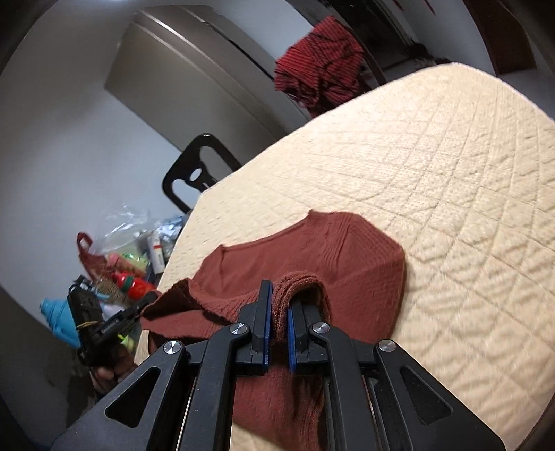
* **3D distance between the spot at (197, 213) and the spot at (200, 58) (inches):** 29.8
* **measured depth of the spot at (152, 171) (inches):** 41.3
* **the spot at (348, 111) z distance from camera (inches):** 13.6
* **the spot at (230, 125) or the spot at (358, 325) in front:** spot at (358, 325)
